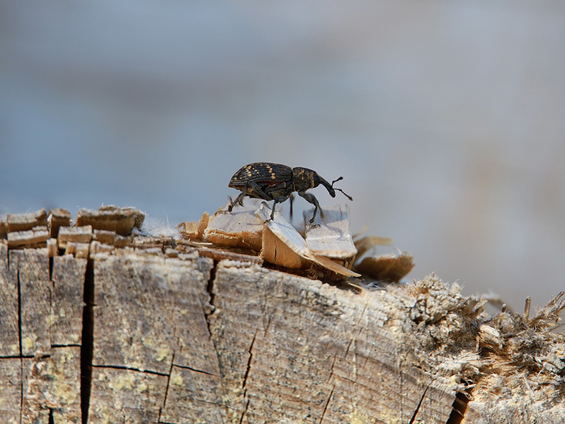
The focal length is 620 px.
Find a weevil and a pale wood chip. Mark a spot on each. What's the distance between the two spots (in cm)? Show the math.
Weevil: at (278, 184), depth: about 7.5 cm
Pale wood chip: at (294, 244), depth: about 5.6 cm
Difference in the image plane: about 0.6 cm
Depth difference = 7.5 - 5.6 = 1.9 cm
Distance = sqrt(difference in the image plane^2 + depth difference^2) = sqrt(0.6^2 + 1.9^2) = 2.0 cm
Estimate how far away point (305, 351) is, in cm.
5.0
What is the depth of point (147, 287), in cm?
4.9
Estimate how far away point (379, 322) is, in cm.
5.0
